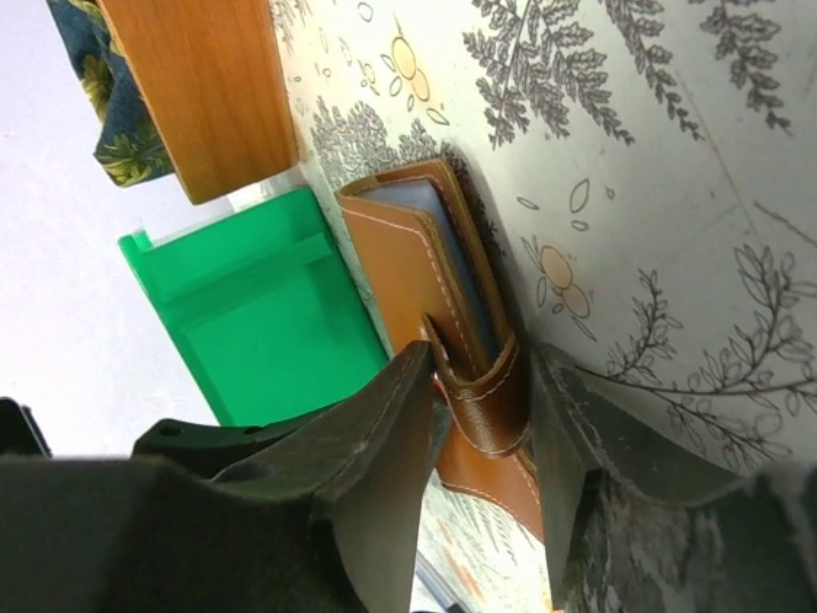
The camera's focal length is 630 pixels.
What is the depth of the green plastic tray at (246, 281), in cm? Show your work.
Physical size ≈ 7.6 cm
Edges: (175, 344), (345, 267)
Apparent size = √((345 - 175)² + (344 - 267)²) = 187 px
Distance from the camera = focal length × physical size / apparent size = 630 × 7.6 / 187 = 25.6 cm
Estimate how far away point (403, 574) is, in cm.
10.2
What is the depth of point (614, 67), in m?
0.09
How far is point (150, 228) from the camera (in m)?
0.64
